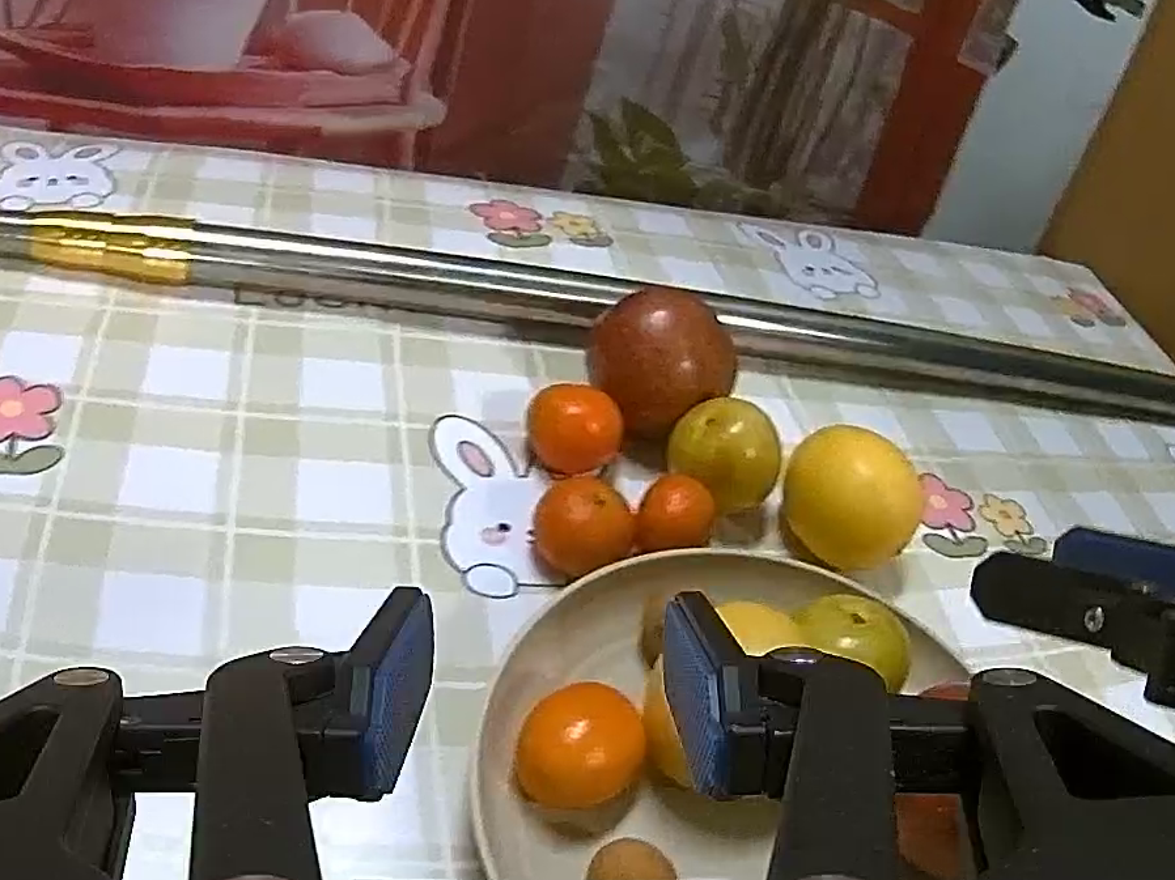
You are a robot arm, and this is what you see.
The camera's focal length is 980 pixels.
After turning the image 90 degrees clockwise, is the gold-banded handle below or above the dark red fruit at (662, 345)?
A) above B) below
A)
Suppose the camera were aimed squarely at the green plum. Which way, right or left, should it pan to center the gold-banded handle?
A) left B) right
A)
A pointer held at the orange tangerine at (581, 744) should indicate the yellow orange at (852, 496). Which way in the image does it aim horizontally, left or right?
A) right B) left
A)
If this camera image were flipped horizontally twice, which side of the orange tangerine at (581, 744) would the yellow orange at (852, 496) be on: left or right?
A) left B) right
B)
